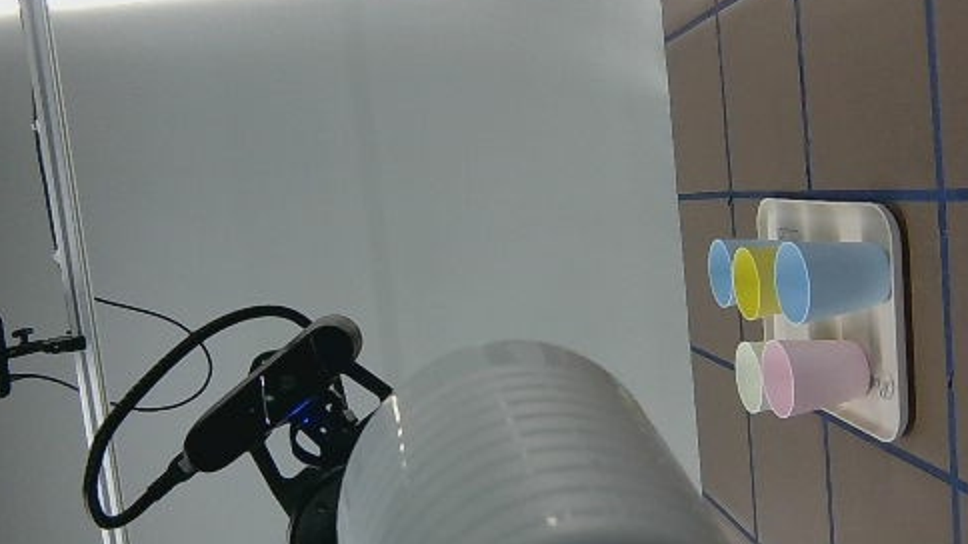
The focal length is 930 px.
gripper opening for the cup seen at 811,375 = 6.5cm
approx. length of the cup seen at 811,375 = 9.8cm
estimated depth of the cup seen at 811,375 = 87.3cm
